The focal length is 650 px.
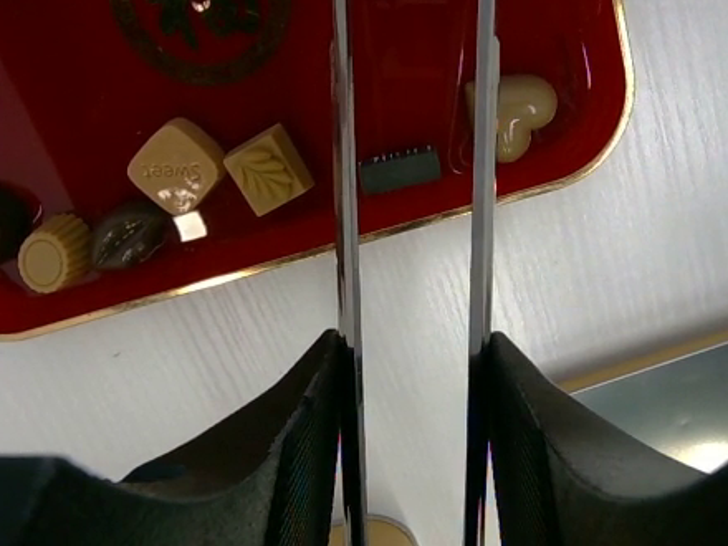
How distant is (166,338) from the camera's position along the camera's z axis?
0.810ft

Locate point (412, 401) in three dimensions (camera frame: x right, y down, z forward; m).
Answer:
(0.019, 0.049, 0.249)

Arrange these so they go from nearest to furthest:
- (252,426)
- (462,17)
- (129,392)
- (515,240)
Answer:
(252,426) < (462,17) < (515,240) < (129,392)

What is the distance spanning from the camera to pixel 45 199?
0.231 metres

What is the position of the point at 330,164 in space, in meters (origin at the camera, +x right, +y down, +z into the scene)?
(-0.011, -0.036, 0.218)

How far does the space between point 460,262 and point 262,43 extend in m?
0.097

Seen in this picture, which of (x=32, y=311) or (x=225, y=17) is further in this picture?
(x=32, y=311)

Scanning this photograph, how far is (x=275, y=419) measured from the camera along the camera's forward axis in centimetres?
9.6

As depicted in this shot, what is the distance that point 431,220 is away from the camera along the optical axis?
20.4 centimetres

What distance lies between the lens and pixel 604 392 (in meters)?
0.241

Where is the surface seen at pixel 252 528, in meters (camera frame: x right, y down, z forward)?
(-0.011, 0.026, 0.067)

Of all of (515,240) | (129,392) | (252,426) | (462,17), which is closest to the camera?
(252,426)

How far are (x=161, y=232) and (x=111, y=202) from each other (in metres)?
0.021

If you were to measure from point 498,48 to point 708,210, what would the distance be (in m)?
0.093

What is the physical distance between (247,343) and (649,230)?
0.151m

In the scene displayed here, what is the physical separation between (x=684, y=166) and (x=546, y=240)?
0.173 feet

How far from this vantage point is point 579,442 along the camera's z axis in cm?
8.4

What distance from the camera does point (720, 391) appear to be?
0.238 meters

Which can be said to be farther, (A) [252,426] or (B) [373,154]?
(B) [373,154]

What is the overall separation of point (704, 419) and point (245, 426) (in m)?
0.214

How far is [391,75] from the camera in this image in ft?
0.678

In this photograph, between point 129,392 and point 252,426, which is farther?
point 129,392

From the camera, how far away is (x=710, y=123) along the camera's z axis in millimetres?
206
